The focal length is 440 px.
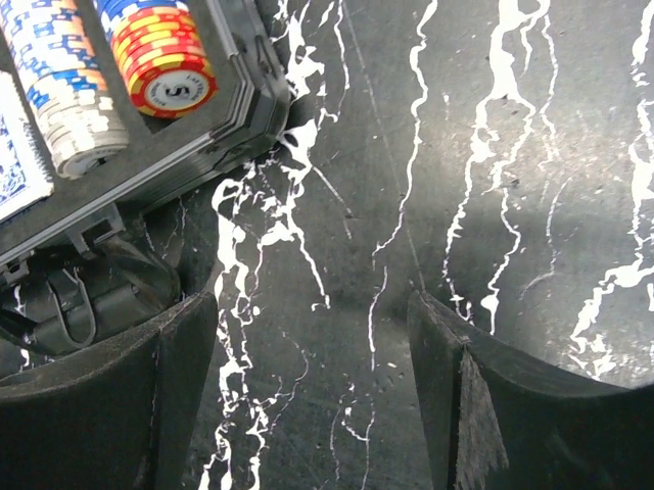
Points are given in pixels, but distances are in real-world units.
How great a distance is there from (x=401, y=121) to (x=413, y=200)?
1.48 inches

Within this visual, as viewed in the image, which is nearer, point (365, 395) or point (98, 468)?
point (98, 468)

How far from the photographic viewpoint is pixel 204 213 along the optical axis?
0.253m

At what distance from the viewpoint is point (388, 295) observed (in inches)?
8.63

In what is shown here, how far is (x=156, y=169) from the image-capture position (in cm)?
19.7

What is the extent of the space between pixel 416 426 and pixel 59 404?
18.9 centimetres

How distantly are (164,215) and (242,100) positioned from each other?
0.365ft

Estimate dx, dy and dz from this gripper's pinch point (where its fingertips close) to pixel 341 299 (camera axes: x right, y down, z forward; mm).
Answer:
(14, 9, 79)

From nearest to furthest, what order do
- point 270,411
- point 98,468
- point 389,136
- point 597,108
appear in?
point 98,468
point 597,108
point 389,136
point 270,411

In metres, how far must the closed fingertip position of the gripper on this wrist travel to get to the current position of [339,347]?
0.089

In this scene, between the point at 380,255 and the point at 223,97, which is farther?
the point at 380,255

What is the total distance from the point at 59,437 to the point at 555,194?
0.632 ft

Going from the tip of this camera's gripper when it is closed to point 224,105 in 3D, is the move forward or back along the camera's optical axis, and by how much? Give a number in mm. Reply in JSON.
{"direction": "forward", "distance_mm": 36}

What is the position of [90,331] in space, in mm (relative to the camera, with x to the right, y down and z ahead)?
(-137, 50, 257)

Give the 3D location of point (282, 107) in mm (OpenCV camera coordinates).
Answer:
(-20, -63, 203)

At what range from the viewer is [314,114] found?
225 millimetres

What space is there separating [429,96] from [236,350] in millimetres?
170

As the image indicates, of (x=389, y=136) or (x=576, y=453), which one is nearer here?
(x=576, y=453)

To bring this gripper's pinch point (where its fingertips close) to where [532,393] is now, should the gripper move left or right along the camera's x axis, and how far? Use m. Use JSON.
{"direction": "right", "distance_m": 0.035}

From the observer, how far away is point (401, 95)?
209 mm

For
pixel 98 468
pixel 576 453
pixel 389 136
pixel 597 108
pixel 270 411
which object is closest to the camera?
pixel 576 453

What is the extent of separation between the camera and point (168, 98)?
0.646 ft

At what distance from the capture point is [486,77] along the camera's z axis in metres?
0.195

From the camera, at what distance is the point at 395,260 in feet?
0.710

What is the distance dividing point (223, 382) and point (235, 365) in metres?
0.014

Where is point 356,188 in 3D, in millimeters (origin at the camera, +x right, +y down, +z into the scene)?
(15, -28, 220)

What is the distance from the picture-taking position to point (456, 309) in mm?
208
